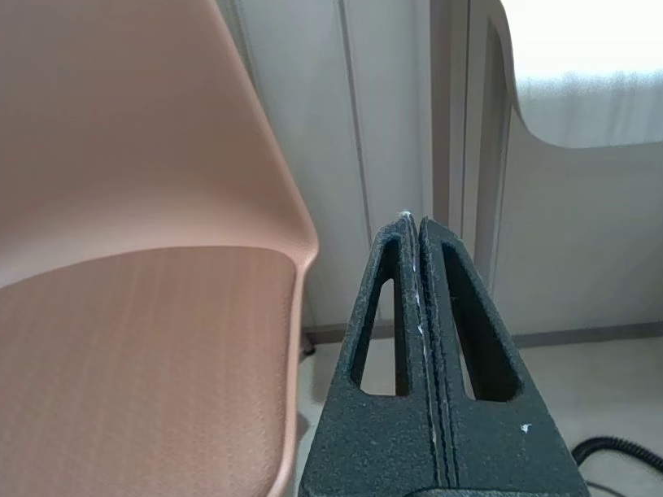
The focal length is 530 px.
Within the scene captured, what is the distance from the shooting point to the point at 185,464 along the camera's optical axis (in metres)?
0.432

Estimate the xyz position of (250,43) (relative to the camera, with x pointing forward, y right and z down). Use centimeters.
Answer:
(66.0, -10.0, -25.4)

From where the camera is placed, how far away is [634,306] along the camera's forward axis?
38.34 inches

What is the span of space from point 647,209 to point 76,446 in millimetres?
818

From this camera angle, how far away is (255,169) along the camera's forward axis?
61.3 cm

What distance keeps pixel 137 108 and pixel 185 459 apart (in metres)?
0.358

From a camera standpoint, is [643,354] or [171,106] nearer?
[171,106]

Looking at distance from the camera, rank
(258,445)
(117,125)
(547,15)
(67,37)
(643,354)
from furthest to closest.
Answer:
(643,354) > (117,125) > (67,37) > (258,445) > (547,15)

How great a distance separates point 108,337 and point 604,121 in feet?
1.590

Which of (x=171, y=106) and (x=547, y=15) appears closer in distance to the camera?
(x=547, y=15)

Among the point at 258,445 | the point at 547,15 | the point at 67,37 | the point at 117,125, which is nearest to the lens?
the point at 547,15

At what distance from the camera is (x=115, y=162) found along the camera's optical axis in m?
0.608

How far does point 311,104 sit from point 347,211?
0.668ft

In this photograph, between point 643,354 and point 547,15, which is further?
point 643,354

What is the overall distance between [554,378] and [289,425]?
68.6 centimetres

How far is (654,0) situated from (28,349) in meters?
0.599

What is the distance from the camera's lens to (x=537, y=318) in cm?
100.7

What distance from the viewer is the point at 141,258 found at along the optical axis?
61.4cm

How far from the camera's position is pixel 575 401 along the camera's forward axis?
916 millimetres

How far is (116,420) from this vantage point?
18.58 inches

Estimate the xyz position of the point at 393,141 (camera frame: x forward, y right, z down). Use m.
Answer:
(0.759, 0.088, -0.154)

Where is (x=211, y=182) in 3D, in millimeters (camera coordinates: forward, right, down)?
(626, -140, -77)

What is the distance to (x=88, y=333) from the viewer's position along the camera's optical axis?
0.551m
